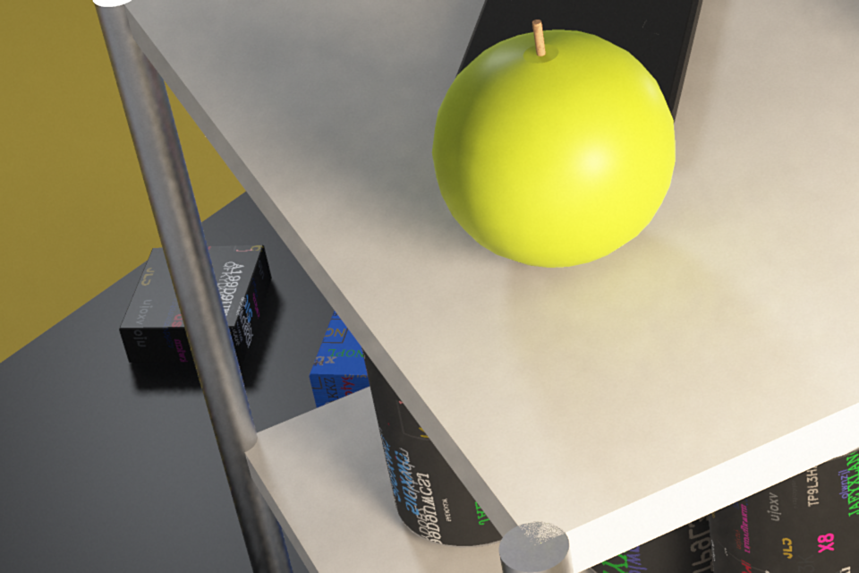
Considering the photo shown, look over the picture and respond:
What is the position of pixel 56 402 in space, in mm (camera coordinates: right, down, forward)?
(-237, 74, 1341)

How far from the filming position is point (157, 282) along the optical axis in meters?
1.38

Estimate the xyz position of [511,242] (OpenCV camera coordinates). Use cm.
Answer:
(2.3, -1.2, 58.6)

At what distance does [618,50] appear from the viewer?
1.937ft

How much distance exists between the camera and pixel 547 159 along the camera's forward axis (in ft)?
1.87

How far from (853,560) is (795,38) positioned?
17.7cm

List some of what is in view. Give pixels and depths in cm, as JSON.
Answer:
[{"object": "box", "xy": [159, 312], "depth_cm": 135.1}]

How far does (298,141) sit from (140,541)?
0.59m

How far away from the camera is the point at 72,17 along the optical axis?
3.20 meters

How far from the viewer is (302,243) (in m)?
0.64

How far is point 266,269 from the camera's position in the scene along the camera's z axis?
1.40 metres

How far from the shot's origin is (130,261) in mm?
2670

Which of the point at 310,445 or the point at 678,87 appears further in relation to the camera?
the point at 310,445

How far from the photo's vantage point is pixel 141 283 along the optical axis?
1.38 m

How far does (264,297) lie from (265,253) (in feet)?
0.10

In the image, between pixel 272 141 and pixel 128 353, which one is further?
pixel 128 353

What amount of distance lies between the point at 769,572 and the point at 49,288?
2020 millimetres

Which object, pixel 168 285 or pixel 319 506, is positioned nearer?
pixel 319 506
